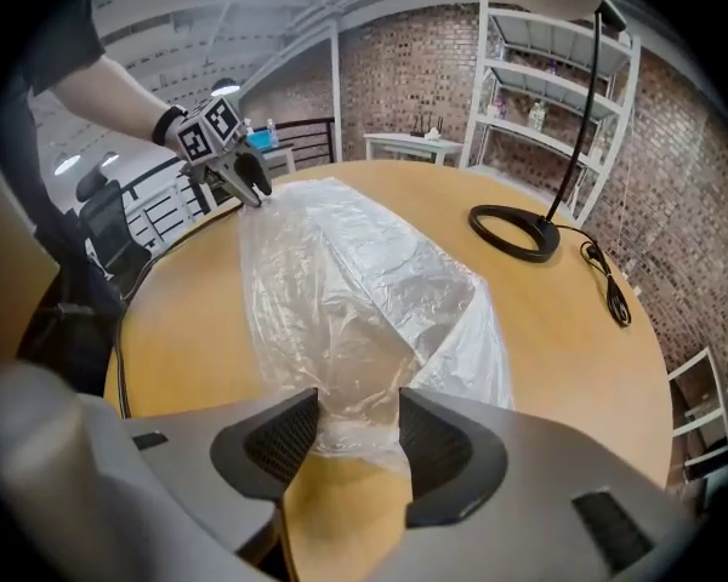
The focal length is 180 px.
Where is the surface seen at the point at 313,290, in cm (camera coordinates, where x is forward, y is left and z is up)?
(16.3, 4.6, 0.1)

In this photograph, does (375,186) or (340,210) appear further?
(375,186)

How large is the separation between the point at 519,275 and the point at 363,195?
275 mm

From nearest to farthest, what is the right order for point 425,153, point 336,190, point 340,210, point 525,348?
point 525,348 → point 340,210 → point 336,190 → point 425,153

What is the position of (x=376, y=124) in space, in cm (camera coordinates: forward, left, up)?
(201.9, -18.6, 228.9)

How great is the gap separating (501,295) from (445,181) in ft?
1.269

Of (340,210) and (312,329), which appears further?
(340,210)

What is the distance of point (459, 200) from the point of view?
1.049 ft

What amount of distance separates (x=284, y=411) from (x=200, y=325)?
0.140 meters

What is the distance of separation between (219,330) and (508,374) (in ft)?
0.785

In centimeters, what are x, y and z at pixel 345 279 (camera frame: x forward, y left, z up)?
(17.1, 1.8, 1.1)

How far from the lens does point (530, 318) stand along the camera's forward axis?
0.461 ft

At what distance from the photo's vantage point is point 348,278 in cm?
17.3

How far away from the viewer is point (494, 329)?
132mm

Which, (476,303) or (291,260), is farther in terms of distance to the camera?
(291,260)

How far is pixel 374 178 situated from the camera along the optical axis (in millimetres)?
394

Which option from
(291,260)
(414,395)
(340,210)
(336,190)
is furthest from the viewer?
(336,190)

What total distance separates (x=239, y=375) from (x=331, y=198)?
0.986 ft

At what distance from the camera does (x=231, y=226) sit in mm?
262

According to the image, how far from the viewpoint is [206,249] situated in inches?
8.80

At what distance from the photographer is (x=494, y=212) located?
0.904ft

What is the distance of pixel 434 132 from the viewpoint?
4.049 feet

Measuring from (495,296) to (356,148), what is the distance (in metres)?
3.234
